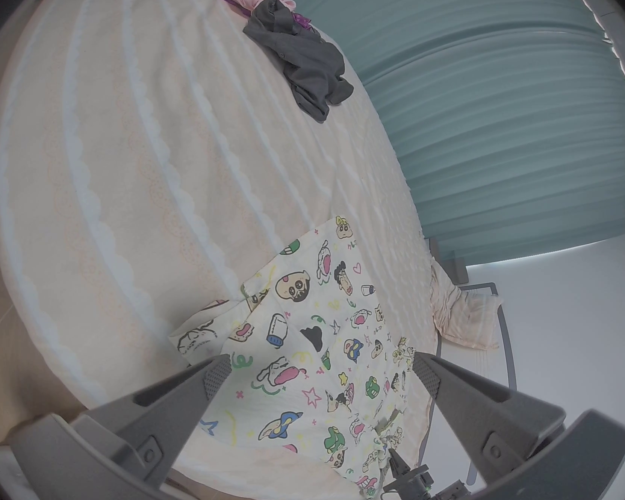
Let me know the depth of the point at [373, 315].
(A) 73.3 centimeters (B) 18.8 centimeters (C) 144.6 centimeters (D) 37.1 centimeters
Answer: (D)
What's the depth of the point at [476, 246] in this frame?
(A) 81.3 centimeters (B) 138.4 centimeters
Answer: (B)
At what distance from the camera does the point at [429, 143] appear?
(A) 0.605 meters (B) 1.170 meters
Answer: (B)
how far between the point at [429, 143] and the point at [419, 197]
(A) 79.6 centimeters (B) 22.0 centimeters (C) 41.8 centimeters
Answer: (C)
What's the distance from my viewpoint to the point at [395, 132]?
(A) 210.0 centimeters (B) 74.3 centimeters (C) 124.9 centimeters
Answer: (C)
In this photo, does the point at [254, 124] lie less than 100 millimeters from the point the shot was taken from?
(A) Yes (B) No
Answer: (B)
